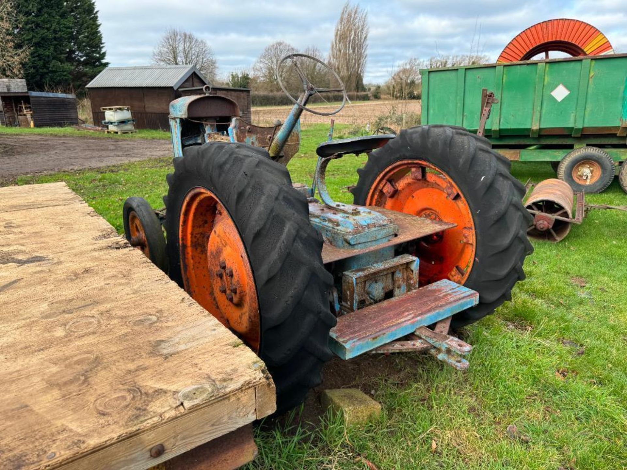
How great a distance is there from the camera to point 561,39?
26.9 feet

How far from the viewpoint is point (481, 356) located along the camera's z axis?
2.63 m

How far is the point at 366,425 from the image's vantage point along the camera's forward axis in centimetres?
206

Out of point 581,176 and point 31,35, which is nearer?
point 581,176

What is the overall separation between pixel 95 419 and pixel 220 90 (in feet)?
69.8

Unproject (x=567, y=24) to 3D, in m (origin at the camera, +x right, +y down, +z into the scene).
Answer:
(4.59, -3.81, 8.11)

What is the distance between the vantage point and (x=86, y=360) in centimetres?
112

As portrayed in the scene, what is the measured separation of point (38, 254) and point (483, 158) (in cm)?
221

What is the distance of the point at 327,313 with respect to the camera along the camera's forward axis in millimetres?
1654

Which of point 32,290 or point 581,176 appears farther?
point 581,176

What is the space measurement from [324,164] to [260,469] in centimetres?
171

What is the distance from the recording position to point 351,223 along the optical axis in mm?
2350

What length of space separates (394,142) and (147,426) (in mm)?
2343

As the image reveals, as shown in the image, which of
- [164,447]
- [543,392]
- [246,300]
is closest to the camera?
[164,447]

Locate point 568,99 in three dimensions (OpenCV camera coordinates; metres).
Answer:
(4.09, -2.17, 7.20)

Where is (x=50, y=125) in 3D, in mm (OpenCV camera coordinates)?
(-14467, -6000, 24672)

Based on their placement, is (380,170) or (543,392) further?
(380,170)

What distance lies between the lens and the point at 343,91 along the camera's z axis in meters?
3.36

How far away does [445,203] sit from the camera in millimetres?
2715

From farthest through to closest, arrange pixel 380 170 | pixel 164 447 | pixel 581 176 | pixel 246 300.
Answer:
1. pixel 581 176
2. pixel 380 170
3. pixel 246 300
4. pixel 164 447

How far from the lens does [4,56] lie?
1858 centimetres

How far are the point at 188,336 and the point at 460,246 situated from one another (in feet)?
6.05

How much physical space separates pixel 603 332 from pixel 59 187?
4058 mm
